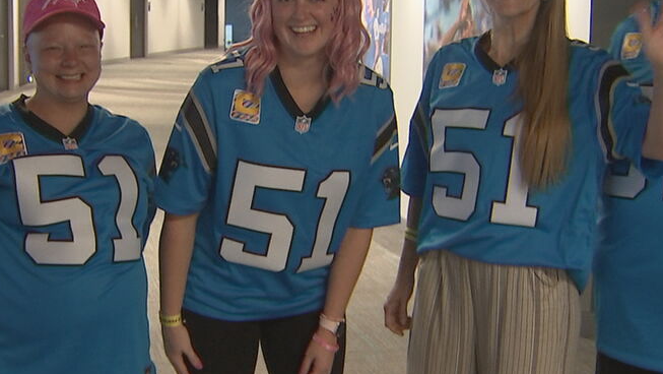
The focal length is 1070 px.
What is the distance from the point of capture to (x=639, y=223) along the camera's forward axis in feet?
7.89

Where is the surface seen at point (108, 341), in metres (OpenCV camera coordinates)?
(-0.50, 0.34, 2.36)

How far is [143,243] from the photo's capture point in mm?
2539

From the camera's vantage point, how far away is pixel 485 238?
7.79 feet

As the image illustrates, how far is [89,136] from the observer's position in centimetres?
239

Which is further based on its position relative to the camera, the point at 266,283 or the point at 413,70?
the point at 413,70

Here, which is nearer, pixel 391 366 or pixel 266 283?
pixel 266 283

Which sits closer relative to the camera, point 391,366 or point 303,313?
point 303,313

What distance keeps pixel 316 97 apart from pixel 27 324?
83 centimetres

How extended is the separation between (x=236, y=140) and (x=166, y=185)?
0.63 feet

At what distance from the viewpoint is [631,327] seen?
2.43 meters

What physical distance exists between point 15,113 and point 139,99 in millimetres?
16441

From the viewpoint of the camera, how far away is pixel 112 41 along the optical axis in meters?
32.3

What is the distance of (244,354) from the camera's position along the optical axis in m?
2.56

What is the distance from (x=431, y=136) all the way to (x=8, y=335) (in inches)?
42.5

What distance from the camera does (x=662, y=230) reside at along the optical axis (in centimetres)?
238

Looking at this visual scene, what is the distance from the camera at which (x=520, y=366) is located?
2.36 meters

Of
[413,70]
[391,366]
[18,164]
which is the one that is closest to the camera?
[18,164]

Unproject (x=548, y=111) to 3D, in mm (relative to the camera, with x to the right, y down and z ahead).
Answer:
(460, -162, 2330)

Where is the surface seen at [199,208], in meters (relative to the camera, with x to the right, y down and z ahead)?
(-0.31, 0.05, 2.47)

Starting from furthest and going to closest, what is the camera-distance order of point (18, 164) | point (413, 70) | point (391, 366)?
point (413, 70) → point (391, 366) → point (18, 164)

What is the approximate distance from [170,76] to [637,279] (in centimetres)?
2324

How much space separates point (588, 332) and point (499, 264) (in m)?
3.30
